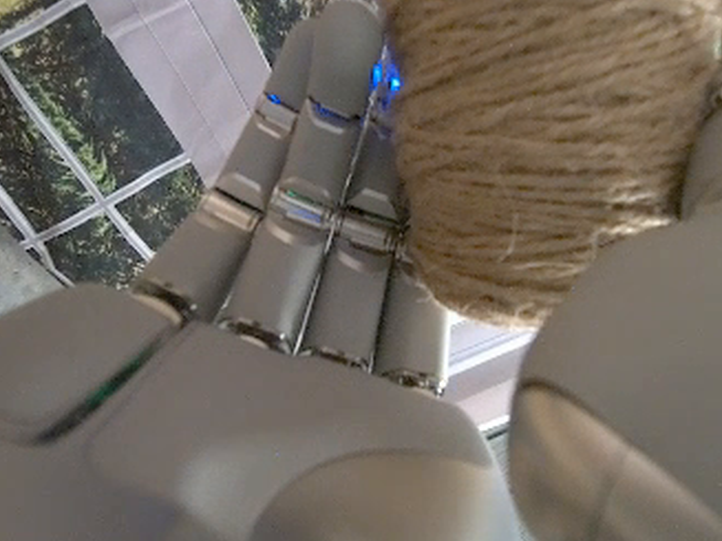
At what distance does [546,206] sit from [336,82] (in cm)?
5.1

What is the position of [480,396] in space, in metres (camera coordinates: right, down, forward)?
(0.211, 0.201, 0.855)

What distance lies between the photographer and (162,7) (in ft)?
1.913

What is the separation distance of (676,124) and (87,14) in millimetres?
676

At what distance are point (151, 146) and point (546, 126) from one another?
664 mm

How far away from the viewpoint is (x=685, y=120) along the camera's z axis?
80 millimetres

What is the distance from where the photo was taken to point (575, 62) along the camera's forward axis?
7.8 cm

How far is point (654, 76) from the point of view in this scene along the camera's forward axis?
0.077 m

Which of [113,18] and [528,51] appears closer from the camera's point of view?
[528,51]

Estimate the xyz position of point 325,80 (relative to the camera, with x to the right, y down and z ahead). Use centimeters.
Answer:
(-0.7, -3.8, 10.5)

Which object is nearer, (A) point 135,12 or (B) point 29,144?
(A) point 135,12

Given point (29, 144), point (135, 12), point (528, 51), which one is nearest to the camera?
point (528, 51)

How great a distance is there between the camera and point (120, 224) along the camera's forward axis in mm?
701

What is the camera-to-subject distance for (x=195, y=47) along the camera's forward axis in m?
0.604

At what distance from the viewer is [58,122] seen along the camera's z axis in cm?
63.5

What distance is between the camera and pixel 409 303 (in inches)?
4.32

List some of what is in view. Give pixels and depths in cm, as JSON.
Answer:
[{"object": "spool", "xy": [539, 47], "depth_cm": 7.8}]
